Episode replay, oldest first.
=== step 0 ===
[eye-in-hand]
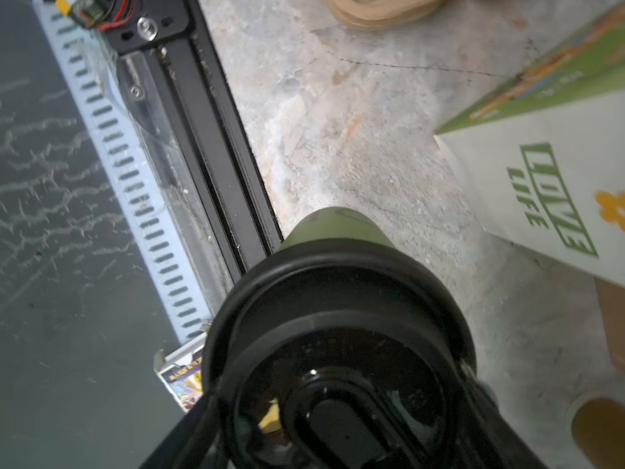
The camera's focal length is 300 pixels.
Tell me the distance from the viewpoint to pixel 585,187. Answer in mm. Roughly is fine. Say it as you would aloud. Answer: one hundred forty-four millimetres
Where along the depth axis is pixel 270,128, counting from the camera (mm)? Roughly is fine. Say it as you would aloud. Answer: two hundred eighty-three millimetres
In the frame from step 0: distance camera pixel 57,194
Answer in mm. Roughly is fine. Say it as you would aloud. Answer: two hundred ninety-three millimetres
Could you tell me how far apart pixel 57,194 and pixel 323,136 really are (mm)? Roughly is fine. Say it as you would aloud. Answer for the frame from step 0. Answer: two hundred forty-seven millimetres
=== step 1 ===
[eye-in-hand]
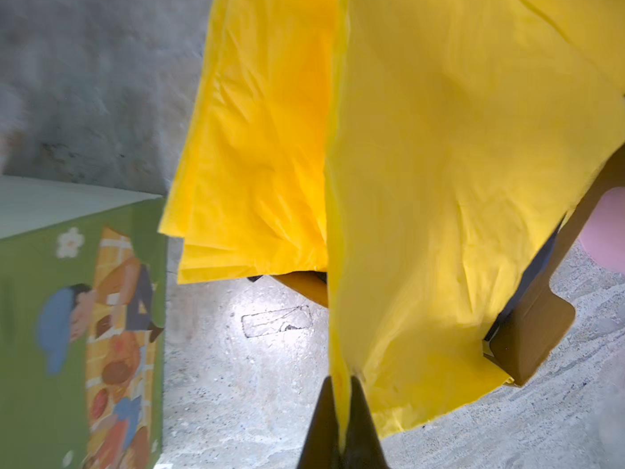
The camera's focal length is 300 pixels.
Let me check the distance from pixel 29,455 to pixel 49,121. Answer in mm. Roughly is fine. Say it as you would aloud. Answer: one hundred eighty-one millimetres
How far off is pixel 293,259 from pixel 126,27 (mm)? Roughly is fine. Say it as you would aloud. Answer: one hundred seventy-nine millimetres
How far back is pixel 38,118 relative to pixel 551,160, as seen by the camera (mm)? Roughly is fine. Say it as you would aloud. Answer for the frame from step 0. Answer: one hundred twenty-eight millimetres
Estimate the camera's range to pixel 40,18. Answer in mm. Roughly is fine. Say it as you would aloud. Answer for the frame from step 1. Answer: one hundred ninety-eight millimetres
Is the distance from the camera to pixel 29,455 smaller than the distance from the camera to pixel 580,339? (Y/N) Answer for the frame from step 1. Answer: Y
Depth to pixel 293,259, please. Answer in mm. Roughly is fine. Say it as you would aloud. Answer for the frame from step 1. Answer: one hundred fifty-two millimetres
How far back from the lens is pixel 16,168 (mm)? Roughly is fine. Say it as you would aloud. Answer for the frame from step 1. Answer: two hundred twenty-one millimetres
